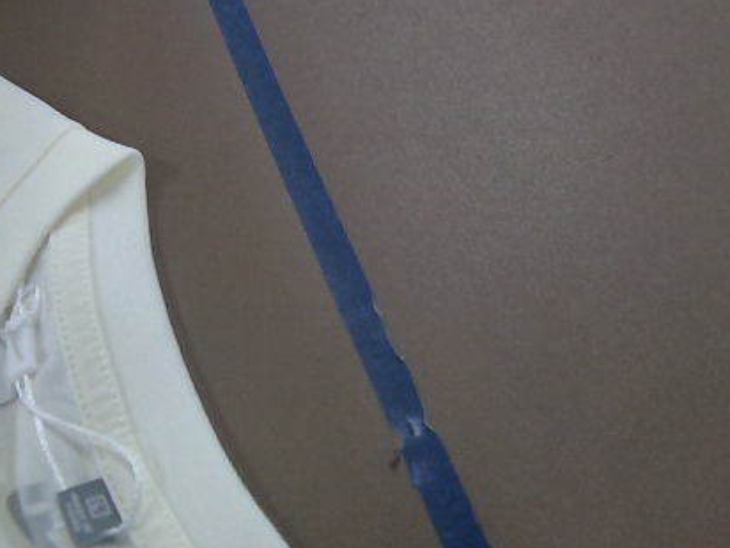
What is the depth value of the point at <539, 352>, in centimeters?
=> 20.0 cm
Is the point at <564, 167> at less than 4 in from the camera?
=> nope
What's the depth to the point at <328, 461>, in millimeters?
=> 195 mm
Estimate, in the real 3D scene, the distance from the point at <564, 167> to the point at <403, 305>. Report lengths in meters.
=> 0.058 m
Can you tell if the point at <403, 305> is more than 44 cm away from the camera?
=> nope
